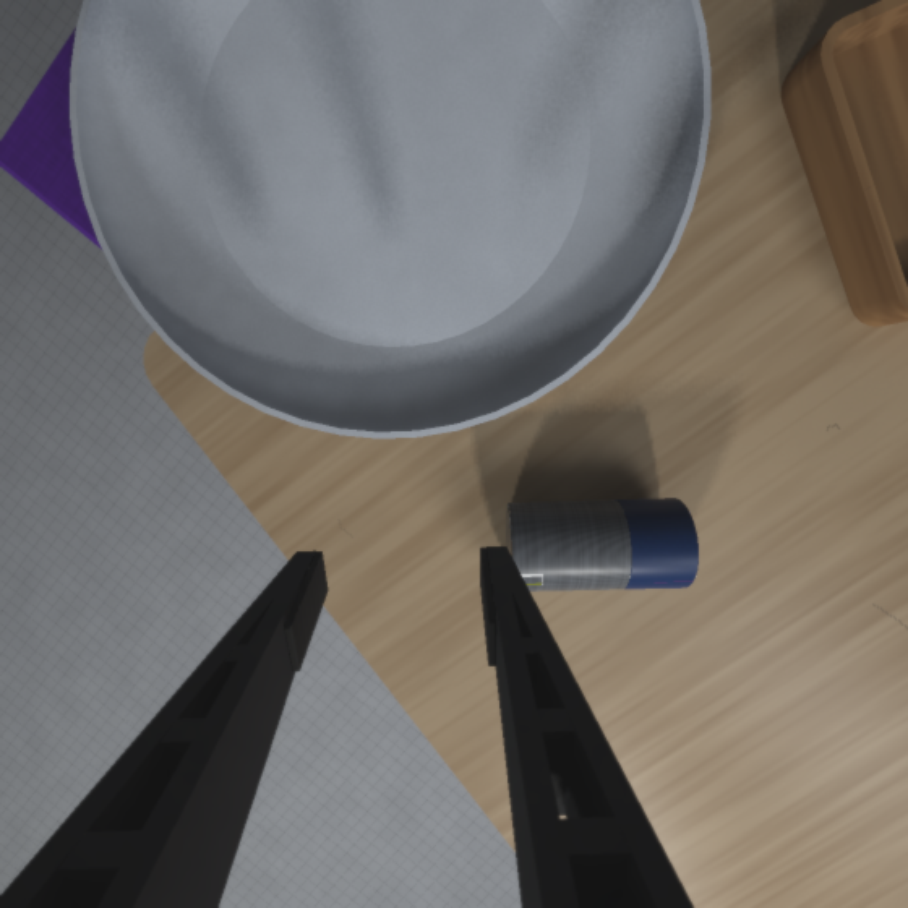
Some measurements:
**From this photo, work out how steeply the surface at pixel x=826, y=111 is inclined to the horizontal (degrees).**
90

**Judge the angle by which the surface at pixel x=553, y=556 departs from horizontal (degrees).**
2

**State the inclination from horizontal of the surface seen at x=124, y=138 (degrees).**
26

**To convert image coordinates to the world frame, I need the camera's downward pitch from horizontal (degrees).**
84

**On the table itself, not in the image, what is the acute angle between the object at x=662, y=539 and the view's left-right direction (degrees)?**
2

